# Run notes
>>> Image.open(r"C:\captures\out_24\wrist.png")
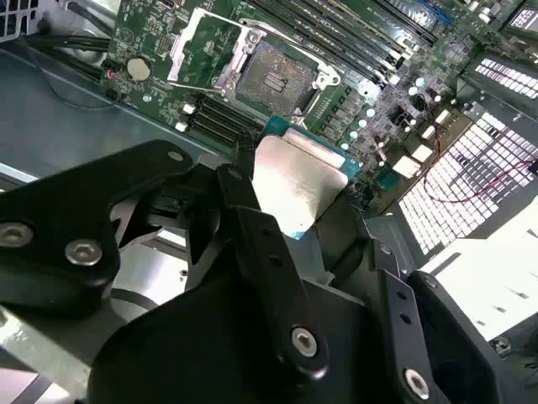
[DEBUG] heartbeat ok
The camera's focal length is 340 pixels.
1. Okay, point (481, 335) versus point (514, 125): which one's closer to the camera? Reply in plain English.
It's point (481, 335).
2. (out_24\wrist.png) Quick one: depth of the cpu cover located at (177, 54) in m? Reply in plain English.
0.246 m from the camera.
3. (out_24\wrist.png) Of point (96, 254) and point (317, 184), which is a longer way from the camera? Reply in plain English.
Point (317, 184) sits farther back.
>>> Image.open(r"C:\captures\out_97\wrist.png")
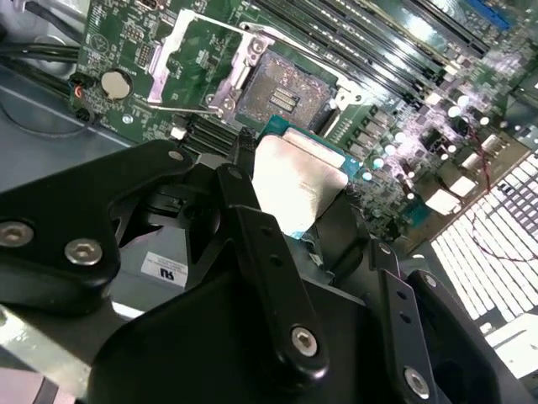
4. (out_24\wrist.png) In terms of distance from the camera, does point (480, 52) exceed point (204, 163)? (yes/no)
yes
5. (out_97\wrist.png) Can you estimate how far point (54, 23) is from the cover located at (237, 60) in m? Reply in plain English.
Roughly 0.136 m.
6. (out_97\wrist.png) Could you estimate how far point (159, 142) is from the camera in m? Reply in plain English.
Approximately 0.104 m.
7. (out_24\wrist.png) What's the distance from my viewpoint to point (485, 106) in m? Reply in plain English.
It's 0.284 m away.
